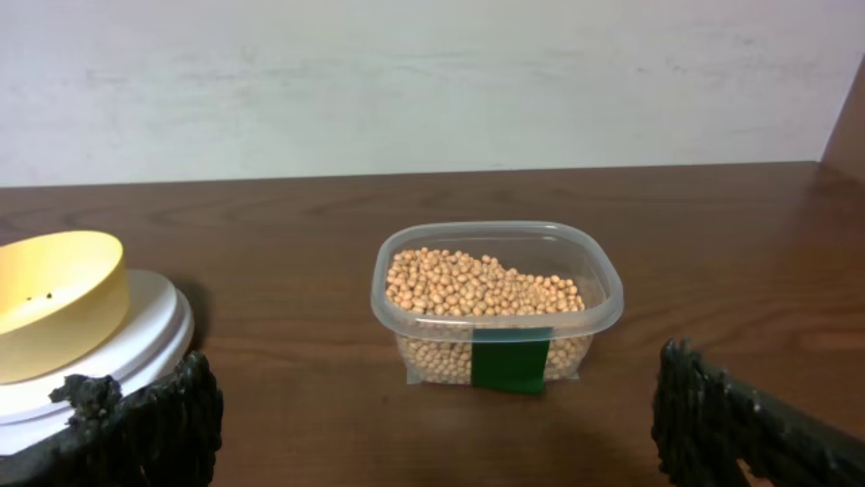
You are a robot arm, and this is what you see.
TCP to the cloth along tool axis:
Not in view
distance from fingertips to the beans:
0.201 metres
